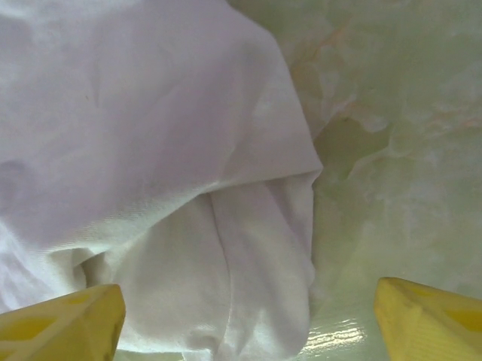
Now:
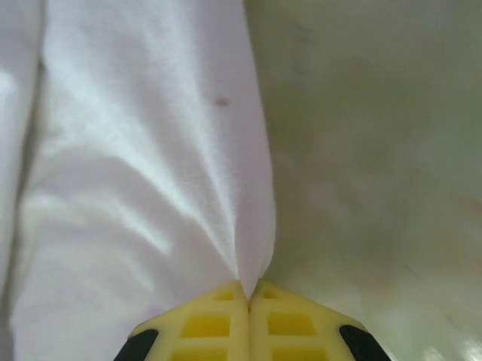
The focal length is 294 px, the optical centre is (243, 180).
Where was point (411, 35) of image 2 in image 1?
out of view
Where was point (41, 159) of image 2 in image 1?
out of view
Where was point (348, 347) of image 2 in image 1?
on the gripper
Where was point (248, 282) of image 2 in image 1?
moved
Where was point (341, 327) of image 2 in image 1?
on the gripper
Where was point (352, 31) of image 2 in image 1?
out of view
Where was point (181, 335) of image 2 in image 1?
on the gripper
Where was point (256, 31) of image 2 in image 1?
out of view
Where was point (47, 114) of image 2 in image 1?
out of view
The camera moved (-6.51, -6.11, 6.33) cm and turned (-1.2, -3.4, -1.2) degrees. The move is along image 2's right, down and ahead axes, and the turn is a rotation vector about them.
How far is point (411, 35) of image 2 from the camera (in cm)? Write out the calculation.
In image 1: out of view, so can't triangulate
Depth: about 10.7 cm
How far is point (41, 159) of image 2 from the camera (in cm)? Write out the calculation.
In image 1: out of view, so can't triangulate
Depth: about 14.6 cm
